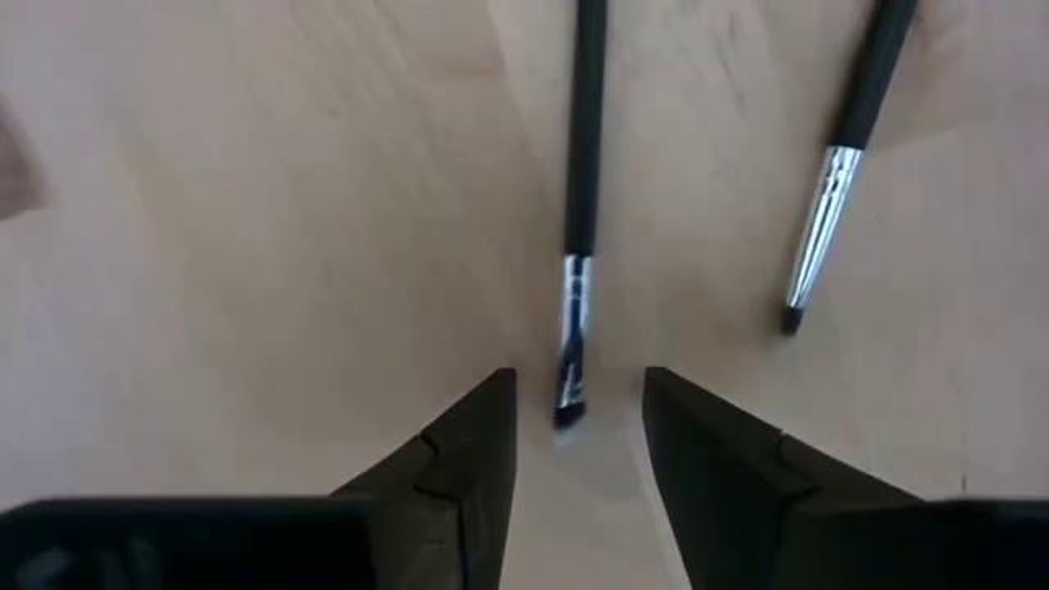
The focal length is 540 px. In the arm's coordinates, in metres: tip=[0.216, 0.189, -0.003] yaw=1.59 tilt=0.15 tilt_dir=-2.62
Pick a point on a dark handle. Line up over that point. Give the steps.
Dark handle: at (872, 95)
Where the gripper would land: (578, 378)
Gap right in the image ≈ 0.054 m
Gap up in the image ≈ 0.058 m
Image right, in the arm's axes = (cos(yaw), sin(yaw)) = (cos(1.59), sin(1.59)) = (-0.019, 1.000)
Image up, in the arm's axes = (-sin(yaw), cos(yaw)) = (-1.000, -0.019)
Move = gap right * image right + gap up * image up = 0.054 * (-0.019, 1.000) + 0.058 * (-1.000, -0.019) = (-0.059, 0.053) m
New position = tip + move = (0.216, 0.189) + (-0.059, 0.053) = (0.157, 0.242) m
Length of the move = sqrt((-0.059)^2 + 0.053^2) = 0.079 m
Lined up before the move (within 0.02 m)? 0.079 >= 0.02, so no
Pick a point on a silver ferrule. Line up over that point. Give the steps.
Silver ferrule: at (843, 158)
Where the gripper would land: (578, 378)
Gap right in the image ≈ 0.050 m
Gap up in the image ≈ 0.046 m
Image right, in the arm's axes = (cos(yaw), sin(yaw)) = (cos(1.59), sin(1.59)) = (-0.019, 1.000)
Image up, in the arm's axes = (-sin(yaw), cos(yaw)) = (-1.000, -0.019)
Move = gap right * image right + gap up * image up = 0.050 * (-0.019, 1.000) + 0.046 * (-1.000, -0.019) = (-0.047, 0.049) m
New position = tip + move = (0.216, 0.189) + (-0.047, 0.049) = (0.169, 0.238) m
Length of the move = sqrt((-0.047)^2 + 0.049^2) = 0.068 m
Lined up before the move (within 0.02 m)? 0.068 >= 0.02, so no
